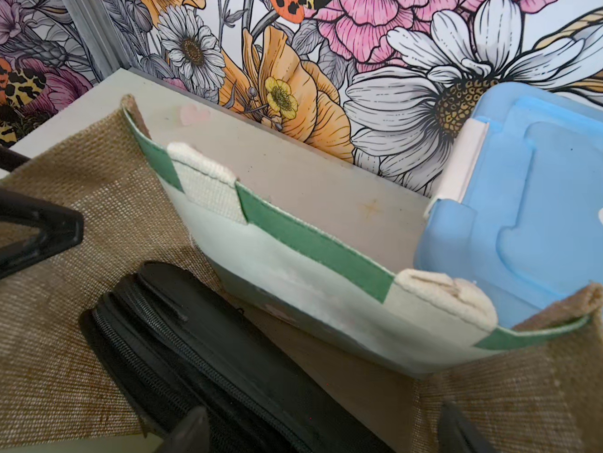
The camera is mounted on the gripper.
**Question:** Which would the camera see as farther away: the black zipped case at (222, 362) or the spot at pixel (395, 52)? Reply in plain English.
**Answer:** The spot at pixel (395, 52) is the farther one.

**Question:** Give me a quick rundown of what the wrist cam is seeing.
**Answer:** The camera is looking down into an open woven bag with a dark zipped case inside. A light blue plastic container sits beside the bag on a pale surface. Behind them is a backdrop printed with large flowers.

**Question:** From the camera's point of view, is the spot at pixel (1, 208) more than 11 in away? Return a boolean.
**Answer:** false

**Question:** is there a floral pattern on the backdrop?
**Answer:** Yes, there is.

**Question:** Please report the distance between the lens and the spot at pixel (375, 189). Reply in plain English.
**Answer:** I'd estimate 17.9 in.

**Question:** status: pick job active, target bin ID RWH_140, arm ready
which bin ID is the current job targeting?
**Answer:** RWH_140

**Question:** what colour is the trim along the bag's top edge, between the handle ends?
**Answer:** Green

